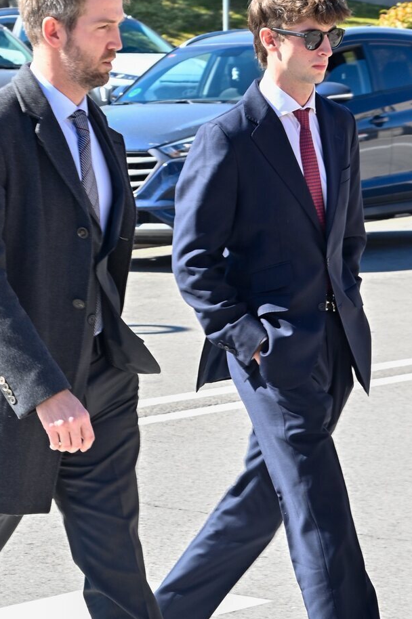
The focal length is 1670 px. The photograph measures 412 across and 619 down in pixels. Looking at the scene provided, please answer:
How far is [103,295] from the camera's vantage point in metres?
3.80

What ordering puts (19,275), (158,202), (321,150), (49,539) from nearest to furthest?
1. (19,275)
2. (321,150)
3. (49,539)
4. (158,202)

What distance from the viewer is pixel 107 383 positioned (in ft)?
12.5

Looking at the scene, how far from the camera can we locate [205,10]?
45.7 metres

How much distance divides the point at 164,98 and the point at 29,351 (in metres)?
11.5

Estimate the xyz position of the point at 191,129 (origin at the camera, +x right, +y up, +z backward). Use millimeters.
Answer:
(-119, 1461, -13622)

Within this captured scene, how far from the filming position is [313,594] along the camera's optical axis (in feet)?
13.2

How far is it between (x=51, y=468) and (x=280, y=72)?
1.25m

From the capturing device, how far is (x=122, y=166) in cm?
387

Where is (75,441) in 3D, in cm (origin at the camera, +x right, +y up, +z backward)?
(-28, -28, -356)

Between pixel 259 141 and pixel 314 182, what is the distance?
0.61ft

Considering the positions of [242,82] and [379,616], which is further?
[242,82]

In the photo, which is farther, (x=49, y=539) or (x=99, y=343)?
(x=49, y=539)

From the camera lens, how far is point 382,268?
46.3 feet

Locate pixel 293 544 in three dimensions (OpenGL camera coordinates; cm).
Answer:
(22, -58, -411)

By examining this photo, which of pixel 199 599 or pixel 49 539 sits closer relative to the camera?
pixel 199 599

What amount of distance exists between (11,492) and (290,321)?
920 millimetres

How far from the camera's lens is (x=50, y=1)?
143 inches

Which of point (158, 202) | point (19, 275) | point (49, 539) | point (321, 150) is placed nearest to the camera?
point (19, 275)

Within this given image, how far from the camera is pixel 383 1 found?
47120 mm

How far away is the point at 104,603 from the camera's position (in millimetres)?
3750

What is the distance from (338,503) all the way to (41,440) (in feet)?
2.66

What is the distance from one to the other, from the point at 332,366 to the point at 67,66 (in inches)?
42.9
